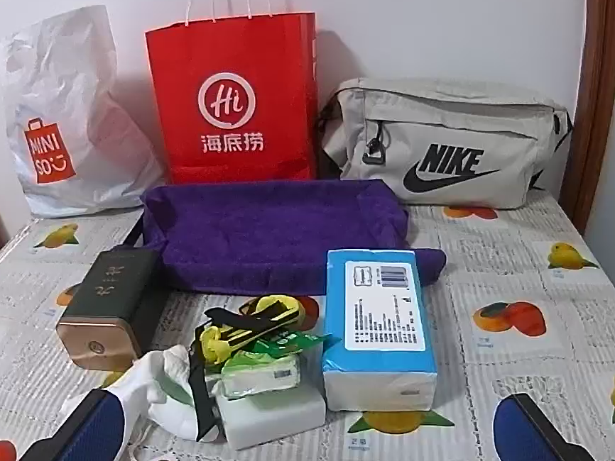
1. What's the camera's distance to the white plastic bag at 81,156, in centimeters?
approximately 56.1 cm
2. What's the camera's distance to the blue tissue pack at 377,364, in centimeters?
approximately 32.3 cm
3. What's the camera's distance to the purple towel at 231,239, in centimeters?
approximately 56.8 cm
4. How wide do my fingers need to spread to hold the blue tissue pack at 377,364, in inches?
approximately 3.4 in
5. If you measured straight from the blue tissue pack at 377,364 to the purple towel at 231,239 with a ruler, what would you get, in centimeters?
approximately 31.0 cm
